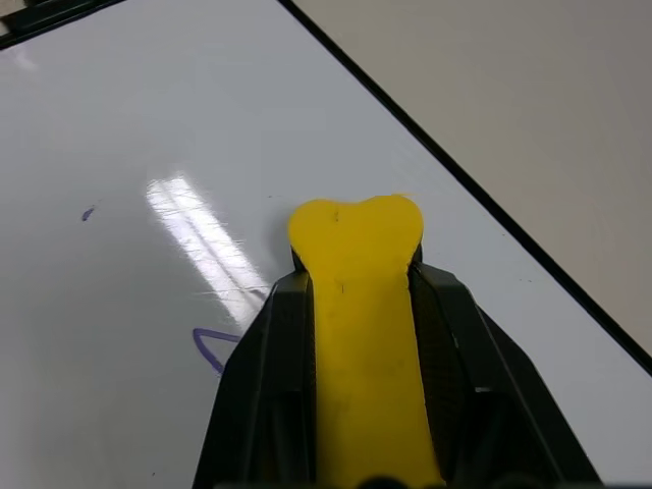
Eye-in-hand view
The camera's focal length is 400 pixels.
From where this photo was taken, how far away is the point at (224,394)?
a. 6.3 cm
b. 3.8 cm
a
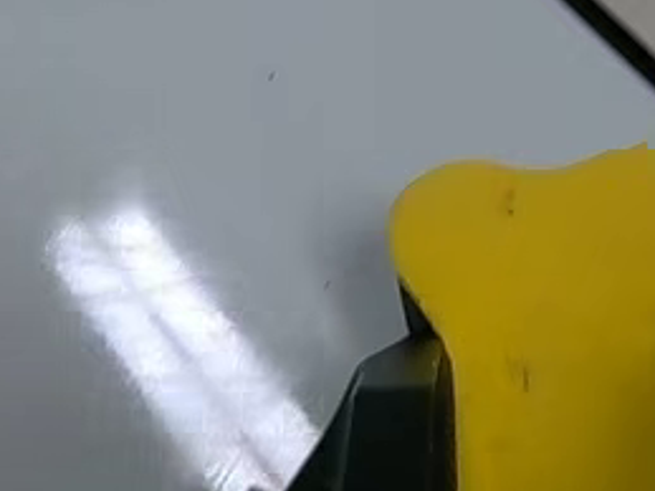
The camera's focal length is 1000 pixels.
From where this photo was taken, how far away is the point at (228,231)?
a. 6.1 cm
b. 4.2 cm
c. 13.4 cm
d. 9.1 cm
c
